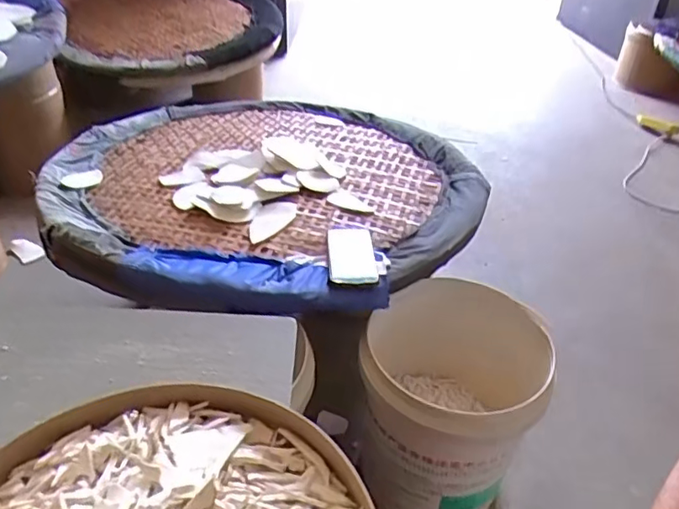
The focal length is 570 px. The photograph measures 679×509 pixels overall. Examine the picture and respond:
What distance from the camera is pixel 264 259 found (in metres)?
0.928

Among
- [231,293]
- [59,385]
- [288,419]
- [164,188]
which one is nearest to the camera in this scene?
[288,419]

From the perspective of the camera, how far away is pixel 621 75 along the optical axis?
187.4 centimetres

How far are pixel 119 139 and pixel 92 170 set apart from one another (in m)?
0.183

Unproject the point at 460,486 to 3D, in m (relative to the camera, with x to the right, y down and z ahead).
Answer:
(0.185, 0.357, 0.872)

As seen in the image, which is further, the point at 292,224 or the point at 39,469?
the point at 292,224

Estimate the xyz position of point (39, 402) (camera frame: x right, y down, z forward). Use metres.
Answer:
(-0.269, 0.133, 0.508)

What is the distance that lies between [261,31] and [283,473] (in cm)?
208.2

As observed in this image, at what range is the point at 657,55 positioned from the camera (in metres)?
1.741

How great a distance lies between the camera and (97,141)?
51.94 inches

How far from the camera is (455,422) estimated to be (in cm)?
77.8

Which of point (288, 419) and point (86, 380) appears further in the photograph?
point (86, 380)

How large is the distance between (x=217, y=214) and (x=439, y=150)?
1.677ft

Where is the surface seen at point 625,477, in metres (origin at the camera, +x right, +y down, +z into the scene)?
(0.516, 0.402, 1.022)

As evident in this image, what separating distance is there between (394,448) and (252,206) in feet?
1.610

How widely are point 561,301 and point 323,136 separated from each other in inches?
28.94

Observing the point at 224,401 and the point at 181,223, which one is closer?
the point at 224,401

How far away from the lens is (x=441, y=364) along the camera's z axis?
3.418 feet

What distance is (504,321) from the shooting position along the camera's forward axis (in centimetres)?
100.1

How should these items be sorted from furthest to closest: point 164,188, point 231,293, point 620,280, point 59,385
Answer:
point 620,280
point 164,188
point 231,293
point 59,385

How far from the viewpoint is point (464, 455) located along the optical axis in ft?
2.710

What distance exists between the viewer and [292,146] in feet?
4.028

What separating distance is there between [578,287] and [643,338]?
20.0 centimetres
